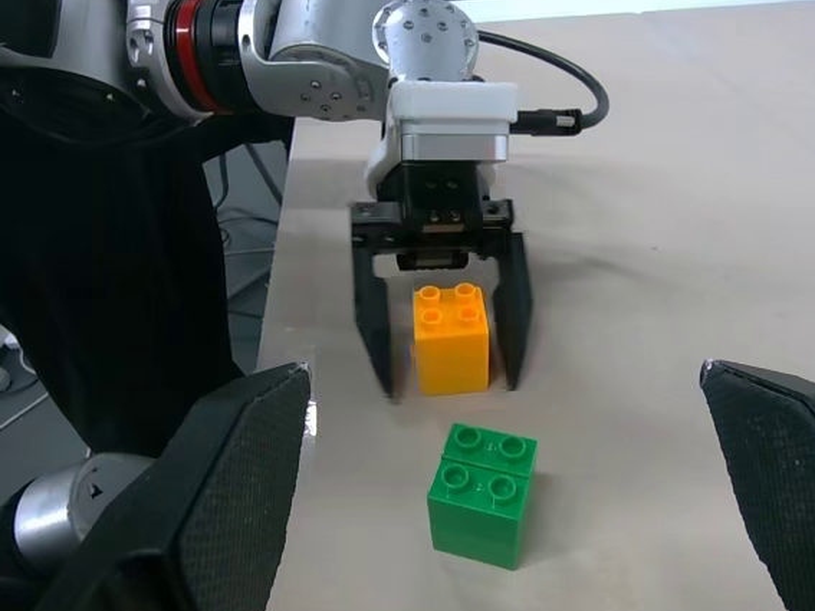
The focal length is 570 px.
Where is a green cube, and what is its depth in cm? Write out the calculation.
Location: (480, 488)
Edges: (467, 557), (493, 431)
Size in pixels = √((493 - 467)² + (557 - 431)²) = 129 px
Real size ≈ 4.4 cm
Distance from the camera = focal length × real size / size in pixels = 570 × 4.4 / 129 = 19.4 cm
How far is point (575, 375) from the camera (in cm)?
25.8
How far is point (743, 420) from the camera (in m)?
0.09
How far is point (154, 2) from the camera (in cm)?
27.4
